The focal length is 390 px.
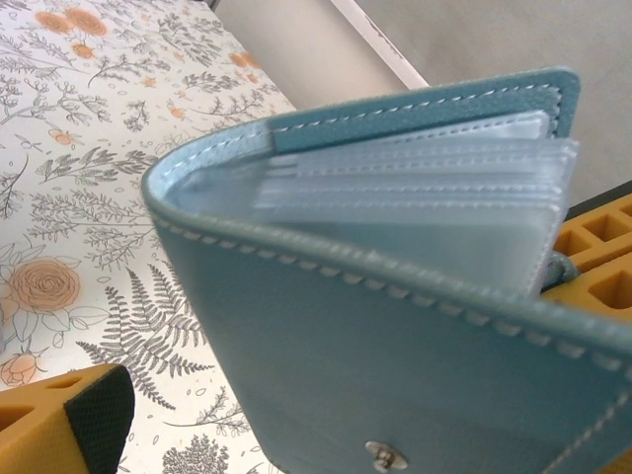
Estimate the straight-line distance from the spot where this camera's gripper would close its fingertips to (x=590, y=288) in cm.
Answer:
7.1

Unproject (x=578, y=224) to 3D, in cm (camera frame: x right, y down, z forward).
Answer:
(7.8, -0.4, 11.2)

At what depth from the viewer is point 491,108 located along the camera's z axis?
0.07m

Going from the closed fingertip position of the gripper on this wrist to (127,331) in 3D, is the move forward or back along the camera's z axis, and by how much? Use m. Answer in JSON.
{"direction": "forward", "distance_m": 0.183}

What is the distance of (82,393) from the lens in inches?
3.01

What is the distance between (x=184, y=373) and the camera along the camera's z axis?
0.28 meters

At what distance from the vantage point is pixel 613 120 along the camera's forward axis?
0.54m

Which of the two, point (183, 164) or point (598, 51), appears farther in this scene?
point (598, 51)

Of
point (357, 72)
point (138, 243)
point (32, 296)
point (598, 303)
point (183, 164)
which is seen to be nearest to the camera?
point (183, 164)

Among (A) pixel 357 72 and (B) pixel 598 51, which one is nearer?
(B) pixel 598 51

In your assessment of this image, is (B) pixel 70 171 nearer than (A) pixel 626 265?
No

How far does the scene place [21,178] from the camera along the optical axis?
0.944 ft

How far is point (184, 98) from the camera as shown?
0.47m

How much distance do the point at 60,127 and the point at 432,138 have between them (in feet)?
1.19

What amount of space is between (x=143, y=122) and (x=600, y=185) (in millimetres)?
633

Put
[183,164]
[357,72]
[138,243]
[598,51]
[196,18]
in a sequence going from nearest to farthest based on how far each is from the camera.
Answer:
[183,164] → [138,243] → [598,51] → [196,18] → [357,72]

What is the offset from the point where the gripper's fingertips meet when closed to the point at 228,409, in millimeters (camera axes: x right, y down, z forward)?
(-65, 95, 198)

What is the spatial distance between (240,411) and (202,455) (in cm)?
4.2

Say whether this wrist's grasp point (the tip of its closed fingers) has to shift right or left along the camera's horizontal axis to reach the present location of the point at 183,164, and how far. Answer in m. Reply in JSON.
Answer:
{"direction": "left", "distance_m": 0.024}

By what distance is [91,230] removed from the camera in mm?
300

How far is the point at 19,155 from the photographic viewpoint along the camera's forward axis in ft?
0.97

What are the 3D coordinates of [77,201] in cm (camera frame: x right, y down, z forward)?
(-18.6, -2.8, 30.6)

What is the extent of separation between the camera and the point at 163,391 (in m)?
0.27

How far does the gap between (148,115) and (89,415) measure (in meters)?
0.39

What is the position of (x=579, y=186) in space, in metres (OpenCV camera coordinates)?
(0.408, -0.078, 0.587)

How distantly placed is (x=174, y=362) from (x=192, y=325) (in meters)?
0.04

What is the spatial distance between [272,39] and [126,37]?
1.112ft
